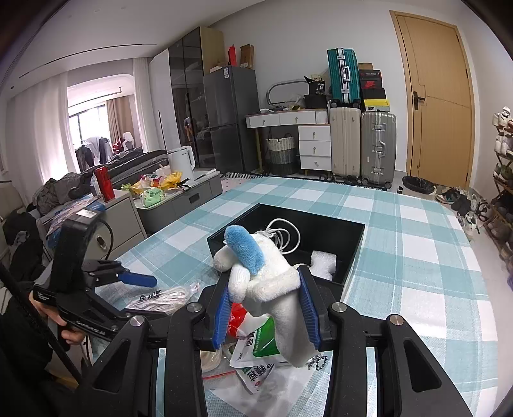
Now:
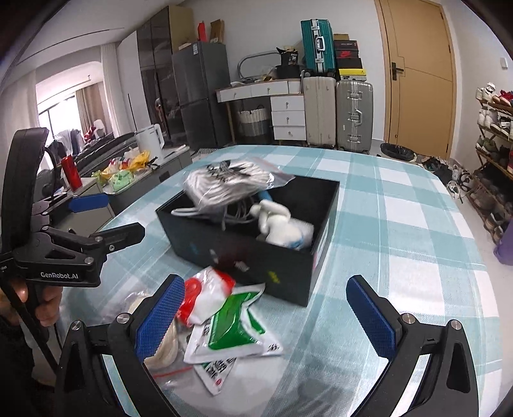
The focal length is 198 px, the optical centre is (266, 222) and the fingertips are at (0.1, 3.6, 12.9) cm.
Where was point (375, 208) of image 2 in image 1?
[394, 245]
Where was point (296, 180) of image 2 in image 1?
[328, 222]
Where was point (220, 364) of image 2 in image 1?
[261, 369]
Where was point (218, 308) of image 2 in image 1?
[261, 324]
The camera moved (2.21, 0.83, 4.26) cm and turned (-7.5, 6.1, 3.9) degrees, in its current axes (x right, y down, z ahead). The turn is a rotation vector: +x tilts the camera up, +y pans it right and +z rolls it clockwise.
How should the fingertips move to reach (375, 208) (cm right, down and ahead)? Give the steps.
Same point in image 1: (394, 245)
Lens distortion: too large to triangulate
Estimated depth ≈ 28.0 cm
Right of the camera ≈ 17.6 cm
Down from the camera ≈ -2.1 cm
From the fingertips = (right, down, depth) - fingertips = (17.6, -2.1, 28.0) - (0.1, 3.6, 12.9) = (17.5, -5.7, 15.1) cm
Between the fingers? no
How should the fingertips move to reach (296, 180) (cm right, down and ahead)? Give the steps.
Same point in image 1: (328, 222)
Lens distortion: small
Without the rotation = (328, 222) rotated by (7.5, -6.1, -3.9) degrees = (305, 193)
Disparity in y = 193 - 180 = 13 px
Pixels from centre = 193 - 222 = -29 px
Depth = (focal length × move down - pixels from centre × move ahead) / disparity = (198 × 0.83 - (-29) × 4.26) / 13 = (164.34 - (-123.54)) / 13 = 287.88 / 13 = 22.1 cm
Right of the camera ≈ 3.5 cm
Down from the camera ≈ -4.8 cm
From the fingertips = (right, down, depth) - fingertips = (3.5, -4.8, 22.1) - (0.1, 3.6, 12.9) = (3.4, -8.4, 9.2) cm
Between the fingers? no
